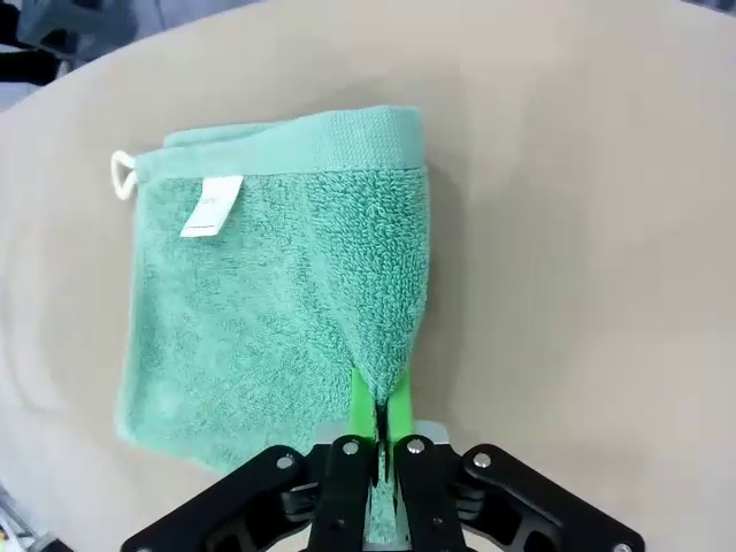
which of the spot at (559,461) and the spot at (599,124) does the camera see from farther away
spot at (559,461)
is the spot at (363,454) closer than 200 millimeters to the camera
Yes or no?
yes
How far from the camera would you say the spot at (130,31) is, in millimetres? Roughly is fine. Digits only.
1203
Compute the norm of the vector from the spot at (695,261) to the spot at (327,489). (Unit: millimetres) Roughly is fine. Digits only.
169
What is the distance between the camera and the spot at (327,489), in millimetres? Roughly is fine. Digits only.
86
Estimate how far from the lens the spot at (695,261) is. (Unit: millimetres) Roughly is fine. Digits only.
140
